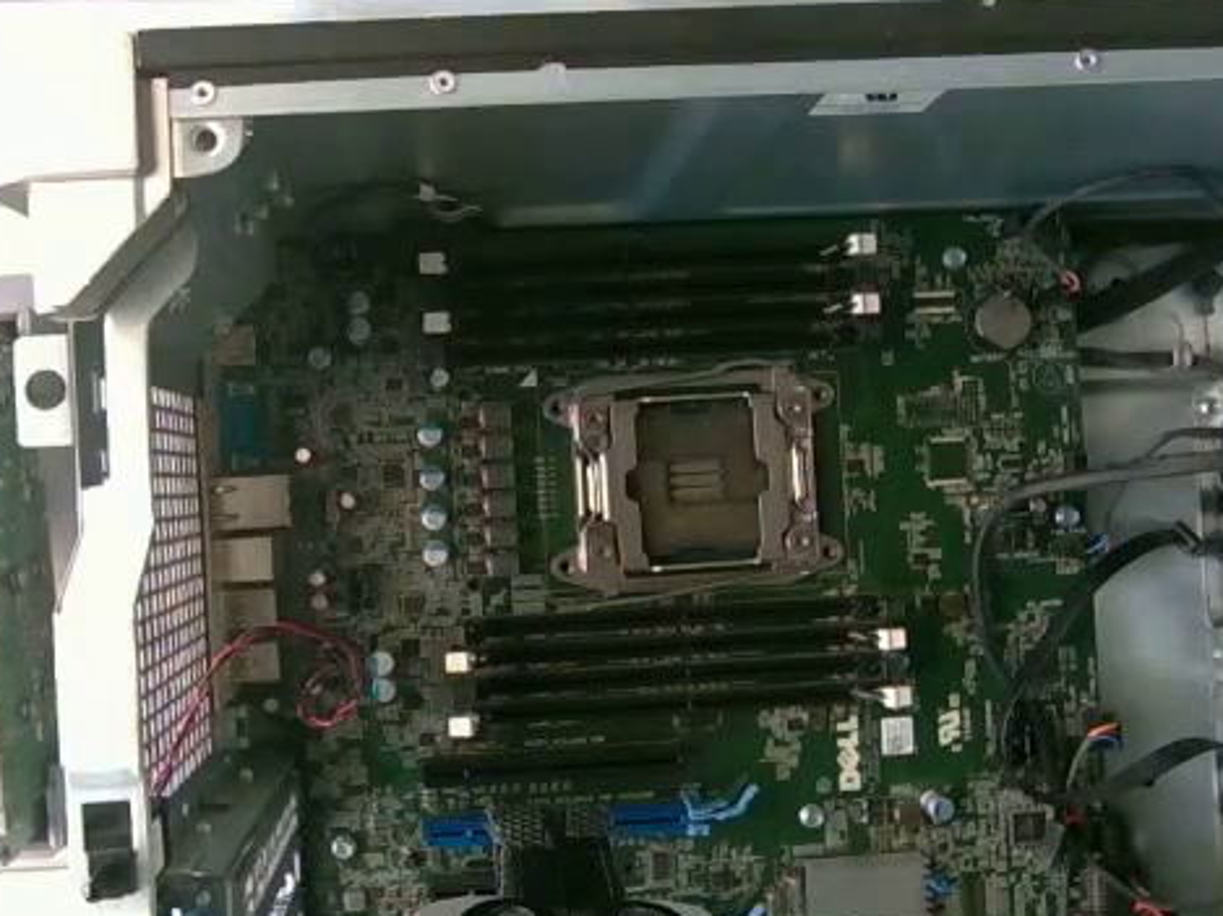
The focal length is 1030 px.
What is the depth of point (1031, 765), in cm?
35.8
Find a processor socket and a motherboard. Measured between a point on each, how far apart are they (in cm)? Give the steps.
Processor socket: pixel (697, 463), depth: about 35.9 cm
Motherboard: pixel (627, 494), depth: about 35.7 cm
Gap across the image: about 2.7 cm
Depth gap = 35.9 - 35.7 = 0.2 cm
Straight-line distance = sqrt(gap across the image^2 + depth gap^2) = sqrt(2.7^2 + 0.2^2) = 2.7 cm
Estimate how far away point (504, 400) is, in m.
0.360
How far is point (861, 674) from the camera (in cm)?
35.8
